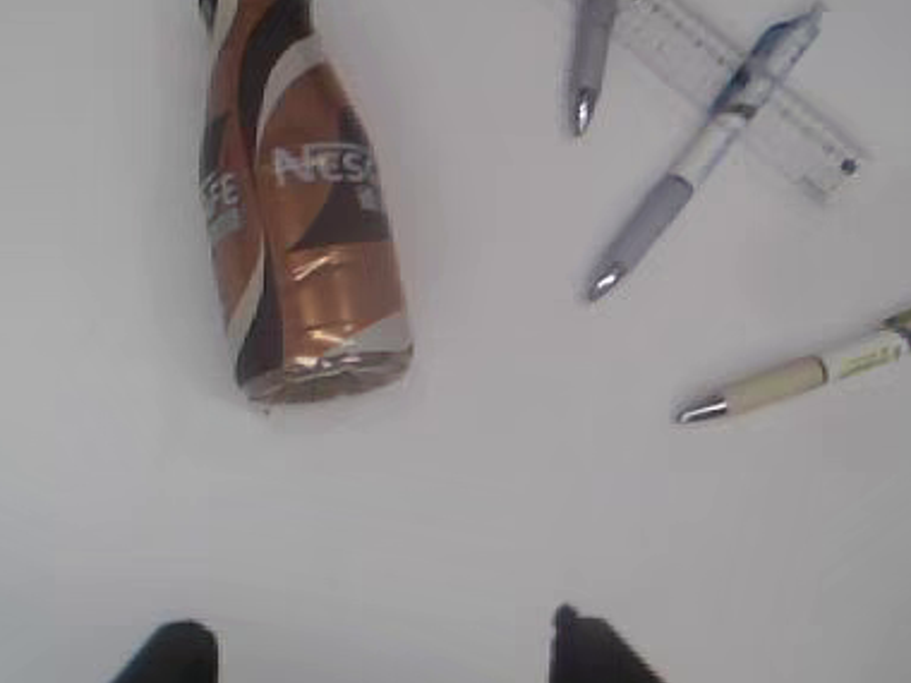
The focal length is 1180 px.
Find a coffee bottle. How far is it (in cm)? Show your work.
Pixel: (305, 264)
Opposite edges: (201, 161), (364, 130)
Span in pixels = sqrt((364 - 201)**2 + (161 - 130)**2) = 166 px
Actual span ~ 5.1 cm
Distance = focal length * actual span / span in pixels = 1180 * 5.1 / 166 = 36.3 cm
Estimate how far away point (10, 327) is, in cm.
38.7
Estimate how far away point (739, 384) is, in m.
0.413
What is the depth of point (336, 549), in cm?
39.1
